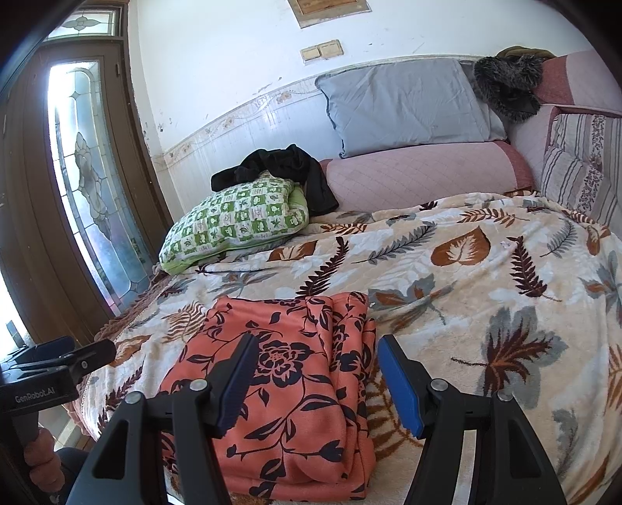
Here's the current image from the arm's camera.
Input: How far is the spot at pixel column 360, row 382 away from the spot at pixel column 300, row 187?
A: 730mm
B: 1470mm
Output: A
Input: Tell me which of the spot at pixel column 269, row 133 and the spot at pixel column 393, row 136 sits nearer to the lens.
A: the spot at pixel column 269, row 133
B: the spot at pixel column 393, row 136
Output: B
Input: is the spot at pixel column 360, row 382 closer than 150mm to the camera
A: Yes
B: No
Output: B
Input: Please tell me the depth of the spot at pixel column 164, row 133 as seen from the camera.
A: 553mm
B: 988mm
Output: B
Input: What distance separates the spot at pixel column 321, row 94 from the camera?
A: 773mm
B: 538mm
Output: A
Input: What's the distance from my viewpoint to the spot at pixel column 300, row 187?
A: 1416mm
B: 797mm
C: 448mm
Output: B
